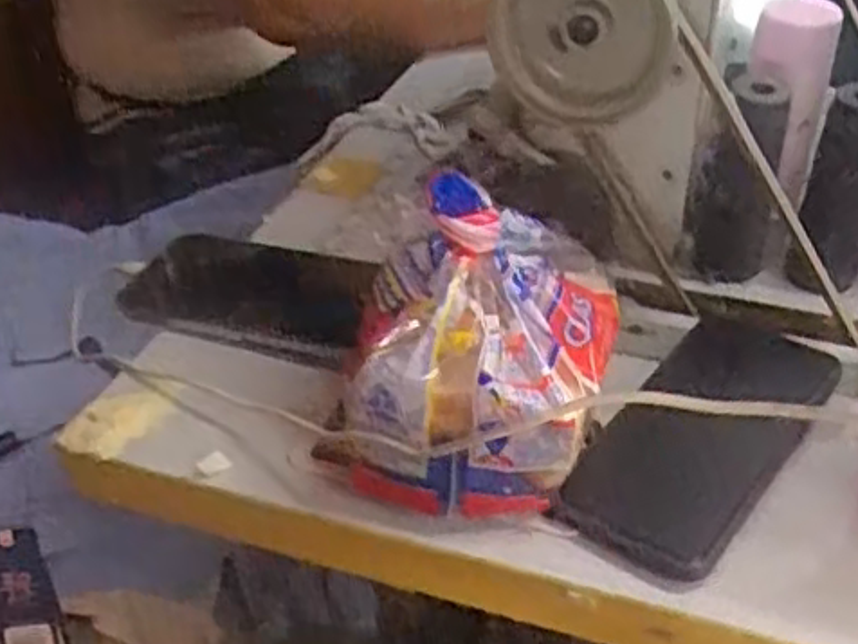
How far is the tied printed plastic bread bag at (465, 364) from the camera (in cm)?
46.9
